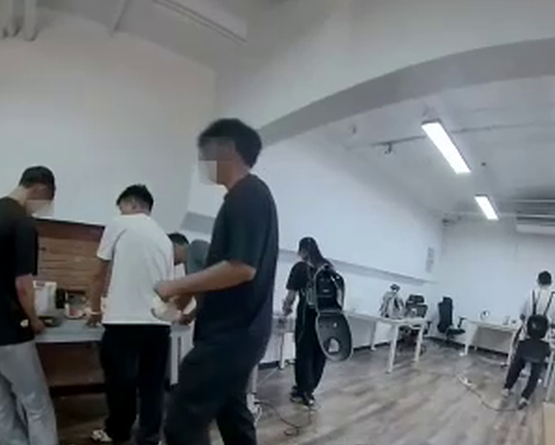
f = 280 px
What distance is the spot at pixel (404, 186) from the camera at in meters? 5.42
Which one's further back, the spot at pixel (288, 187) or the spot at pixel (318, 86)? spot at pixel (288, 187)
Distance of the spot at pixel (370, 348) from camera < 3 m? no
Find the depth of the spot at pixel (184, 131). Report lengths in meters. 2.73
